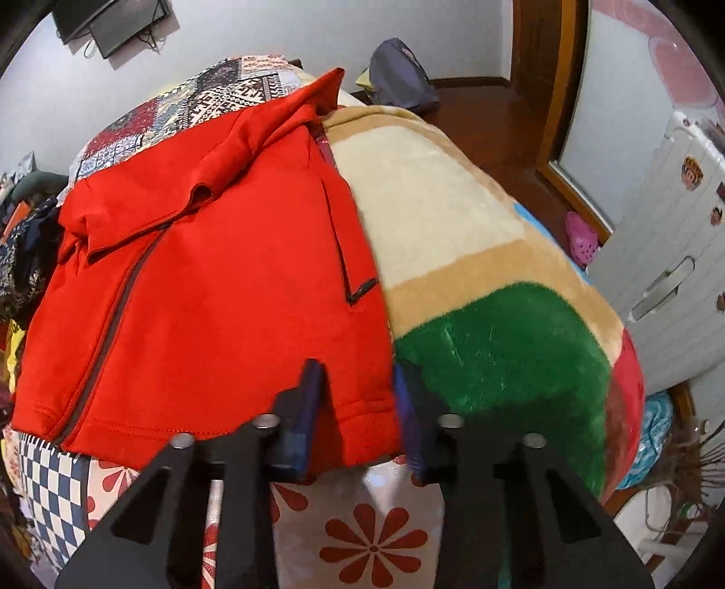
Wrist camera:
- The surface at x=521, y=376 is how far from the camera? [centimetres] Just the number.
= 10
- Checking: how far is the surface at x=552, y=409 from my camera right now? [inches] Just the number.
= 4
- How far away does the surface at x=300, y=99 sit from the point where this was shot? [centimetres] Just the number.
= 25
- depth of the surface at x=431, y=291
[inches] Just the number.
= 5
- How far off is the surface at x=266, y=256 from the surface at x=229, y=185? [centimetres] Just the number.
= 13
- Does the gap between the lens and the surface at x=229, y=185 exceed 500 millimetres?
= No.
